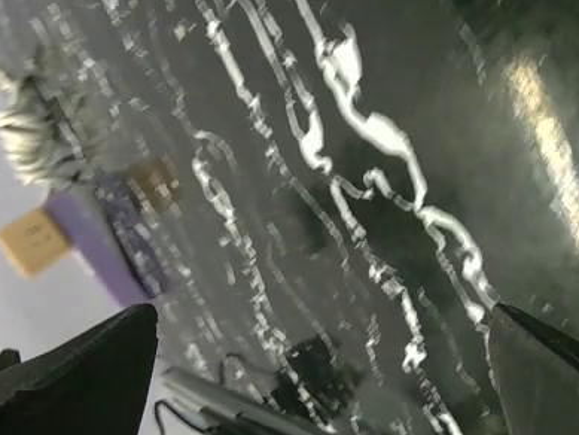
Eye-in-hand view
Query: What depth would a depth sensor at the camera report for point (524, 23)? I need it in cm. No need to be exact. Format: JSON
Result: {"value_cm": 14}
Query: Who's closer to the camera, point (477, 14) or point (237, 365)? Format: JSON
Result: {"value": "point (477, 14)"}
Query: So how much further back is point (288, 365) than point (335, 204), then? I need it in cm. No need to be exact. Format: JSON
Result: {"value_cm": 15}
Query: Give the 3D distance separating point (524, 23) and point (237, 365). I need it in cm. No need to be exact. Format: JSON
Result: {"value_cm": 43}
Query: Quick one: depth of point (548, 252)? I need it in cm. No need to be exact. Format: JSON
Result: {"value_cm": 16}
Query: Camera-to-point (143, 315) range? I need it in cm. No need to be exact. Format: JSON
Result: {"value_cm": 14}
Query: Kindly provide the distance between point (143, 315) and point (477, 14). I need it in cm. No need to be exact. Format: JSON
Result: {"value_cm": 11}
